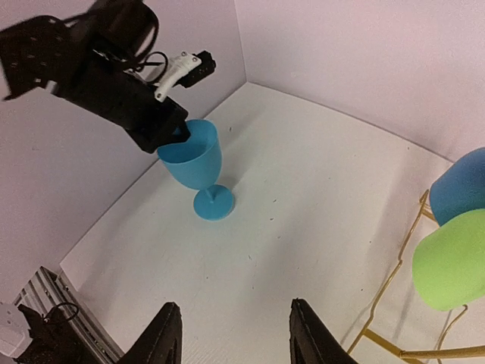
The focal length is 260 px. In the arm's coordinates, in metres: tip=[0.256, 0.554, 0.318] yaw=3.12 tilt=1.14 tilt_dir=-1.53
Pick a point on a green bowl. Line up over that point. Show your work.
Green bowl: pixel (449, 259)
Spot straight below the gripper: (268, 346)
Error right in the image ≈ 0.166 m
Error up in the image ≈ 0.030 m
Image right, in the arm's axes = (cos(yaw), sin(yaw)) = (cos(3.12), sin(3.12)) = (-1.000, 0.022)
Image up, in the arm's axes = (-sin(yaw), cos(yaw)) = (-0.022, -1.000)
Move = error right × image right + error up × image up = 0.166 × (-1.000, 0.022) + 0.030 × (-0.022, -1.000) = (-0.167, -0.026) m
Goal = tip + move = (0.256, 0.554) + (-0.167, -0.026) = (0.089, 0.528) m
Length of the move = √((-0.167)² + (-0.026)²) = 0.169 m
Already lined up (within 0.02 m)? 0.169 ≥ 0.02, so no
